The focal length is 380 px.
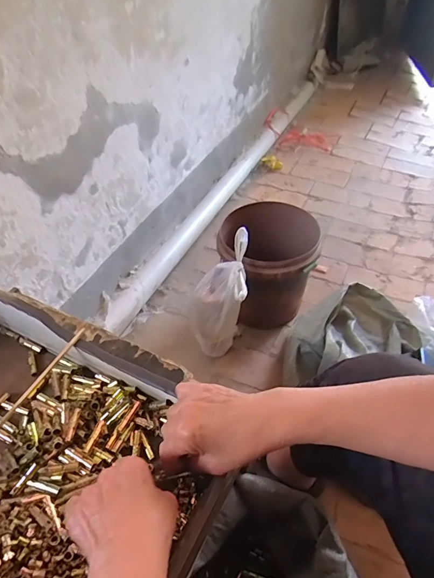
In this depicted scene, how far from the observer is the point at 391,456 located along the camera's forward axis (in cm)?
33.8

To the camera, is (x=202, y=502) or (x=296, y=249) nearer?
(x=202, y=502)

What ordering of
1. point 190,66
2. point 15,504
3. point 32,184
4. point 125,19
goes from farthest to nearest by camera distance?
point 190,66 > point 125,19 > point 32,184 > point 15,504

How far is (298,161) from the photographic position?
1.657m

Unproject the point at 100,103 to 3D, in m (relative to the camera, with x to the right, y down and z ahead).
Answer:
(-0.245, -0.387, 0.849)

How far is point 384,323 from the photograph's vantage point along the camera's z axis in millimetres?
871

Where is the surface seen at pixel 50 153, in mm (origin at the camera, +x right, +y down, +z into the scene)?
(-320, -258, 768)

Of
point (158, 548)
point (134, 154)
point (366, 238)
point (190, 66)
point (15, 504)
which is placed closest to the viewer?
point (158, 548)

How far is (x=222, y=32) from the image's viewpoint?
3.863 ft

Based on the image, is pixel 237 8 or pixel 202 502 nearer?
pixel 202 502

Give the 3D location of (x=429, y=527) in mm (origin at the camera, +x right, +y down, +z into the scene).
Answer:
(219, 246, 375)

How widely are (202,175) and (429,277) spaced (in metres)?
0.815

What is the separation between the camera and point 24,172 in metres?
0.726

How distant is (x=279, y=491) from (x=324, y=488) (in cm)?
24.3

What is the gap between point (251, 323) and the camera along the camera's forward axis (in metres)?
1.071

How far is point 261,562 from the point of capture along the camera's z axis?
1.935 ft

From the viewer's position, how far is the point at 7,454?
1.372ft

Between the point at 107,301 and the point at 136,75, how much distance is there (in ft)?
1.791

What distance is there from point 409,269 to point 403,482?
3.303 feet

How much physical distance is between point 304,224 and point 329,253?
11.12 inches

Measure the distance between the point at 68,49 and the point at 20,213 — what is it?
0.309 m

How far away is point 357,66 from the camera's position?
6.889 ft

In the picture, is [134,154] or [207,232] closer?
[134,154]
